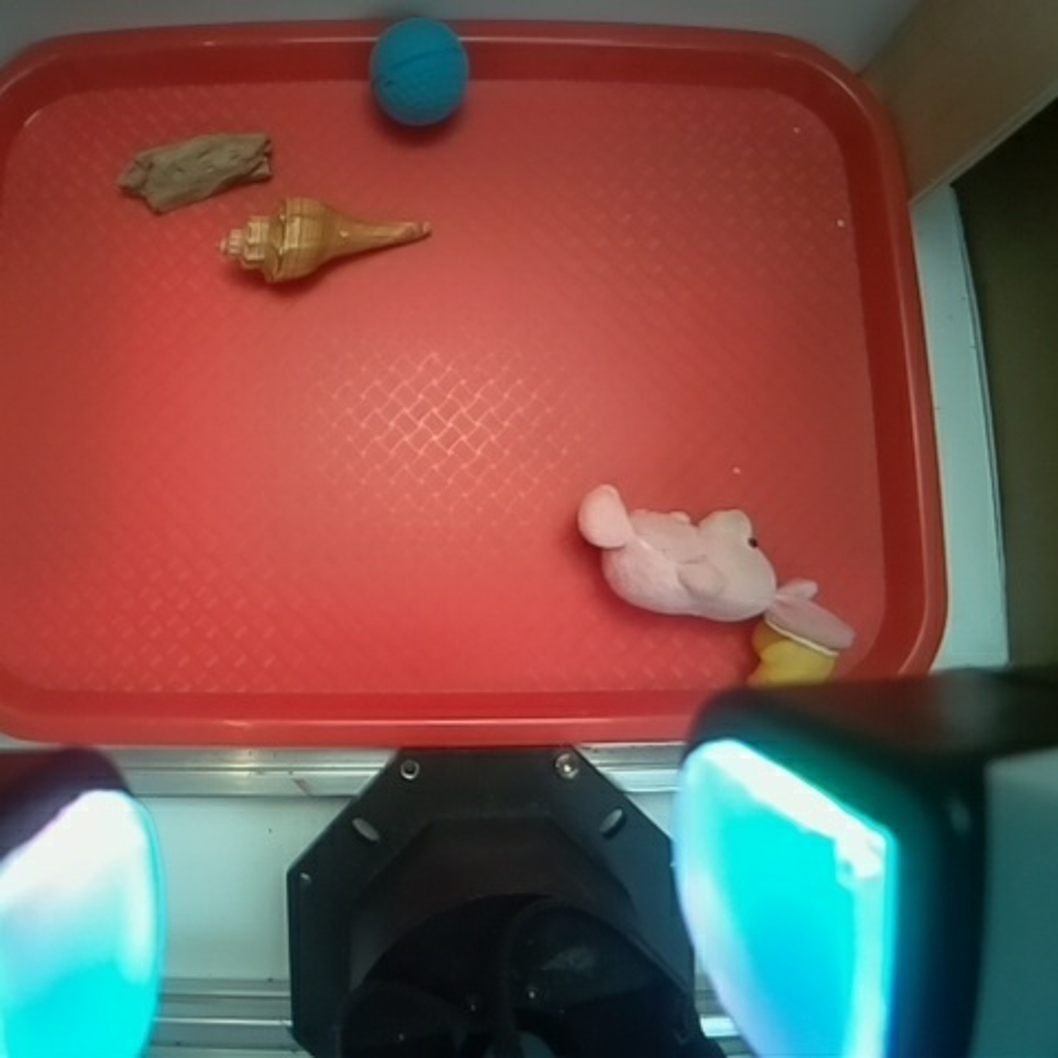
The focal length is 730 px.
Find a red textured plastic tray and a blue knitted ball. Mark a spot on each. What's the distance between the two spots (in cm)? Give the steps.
Red textured plastic tray: pixel (417, 640), depth ≈ 31.0 cm
Blue knitted ball: pixel (419, 73), depth ≈ 30.7 cm
Difference in the image plane ≈ 24.5 cm
Depth difference = 31.0 − 30.7 = 0.3 cm
Distance = √(difference in the image plane² + depth difference²) = √(24.5² + 0.3²) = 24.5 cm
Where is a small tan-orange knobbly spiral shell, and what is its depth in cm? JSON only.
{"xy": [316, 234], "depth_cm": 31.0}
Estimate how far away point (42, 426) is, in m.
0.32
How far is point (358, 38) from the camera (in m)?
0.32
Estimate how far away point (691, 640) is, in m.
0.31
